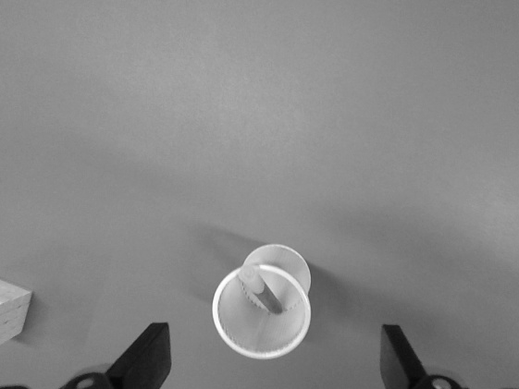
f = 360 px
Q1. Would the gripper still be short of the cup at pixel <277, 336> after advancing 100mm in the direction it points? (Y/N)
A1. Y

